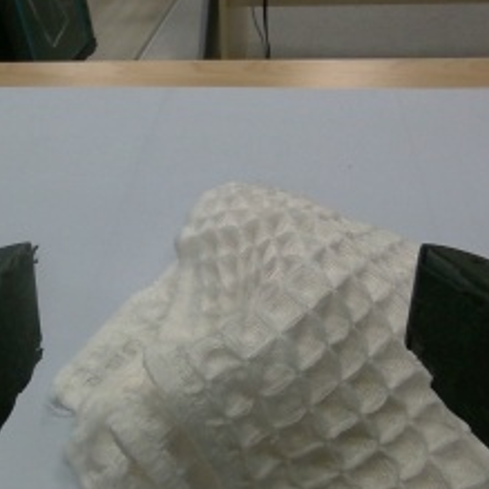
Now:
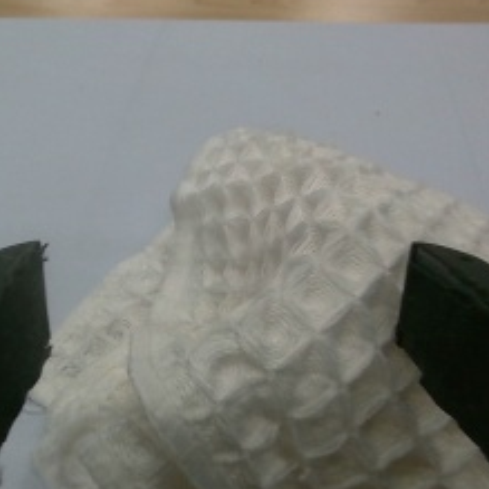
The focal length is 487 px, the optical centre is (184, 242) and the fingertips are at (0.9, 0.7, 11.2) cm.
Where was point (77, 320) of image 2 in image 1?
[98, 341]
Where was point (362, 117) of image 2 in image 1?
[338, 172]
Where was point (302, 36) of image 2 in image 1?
[288, 101]
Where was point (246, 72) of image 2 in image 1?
[239, 133]
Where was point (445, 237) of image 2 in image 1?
[386, 267]
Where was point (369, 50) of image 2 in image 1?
[345, 112]
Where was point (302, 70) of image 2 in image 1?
[287, 131]
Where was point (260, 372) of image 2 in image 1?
[238, 361]
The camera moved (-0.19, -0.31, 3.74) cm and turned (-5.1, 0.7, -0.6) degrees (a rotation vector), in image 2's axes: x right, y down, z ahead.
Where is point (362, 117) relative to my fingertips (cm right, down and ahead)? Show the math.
In image 1: (338, 172)
Lens distortion: small
With the camera's turn undone = (338, 172) rotated by (5.1, -0.7, 0.6) degrees = (335, 129)
Parallax in x = 335 - 362 = -27 px
Pixels from centre = 335 - 184 = 151 px
Depth = (focal length · move right - pixels from centre · move ahead) / parallax = (487 · (-0.19) - 151 · 3.74) / (-27) = (-92.53 - 564.74) / (-27) = -657.27 / (-27) = 24.3 cm
Right of the camera = (x - centre x) · depth / focal length = (362 - 184) · 24.3 / 487 = 8.9 cm
Down from the camera = (y - centre y) · depth / focal length = (117 - 242) · 24.3 / 487 = -6.2 cm
From the fingertips = (right, down, depth) - fingertips = (8.9, -6.2, 24.3) - (0.9, 0.7, 11.2) = (8.0, -6.9, 13.1) cm
Between the fingers? no
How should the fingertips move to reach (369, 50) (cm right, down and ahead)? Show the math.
In image 1: (345, 112)
Lens distortion: small
With the camera's turn undone = (345, 112) rotated by (5.1, -0.7, 0.6) degrees = (344, 67)
Parallax in x = 344 - 369 = -25 px
Pixels from centre = 344 - 184 = 160 px
Depth = (focal length · move right - pixels from centre · move ahead) / parallax = (487 · (-0.19) - 160 · 3.74) / (-25) = (-92.53 - 598.4) / (-25) = -690.93 / (-25) = 27.6 cm
Right of the camera ≈ 10.6 cm
Down from the camera ≈ -11.0 cm
From the fingertips = (right, down, depth) - fingertips = (10.6, -11.0, 27.6) - (0.9, 0.7, 11.2) = (9.7, -11.7, 16.4) cm
Between the fingers? no
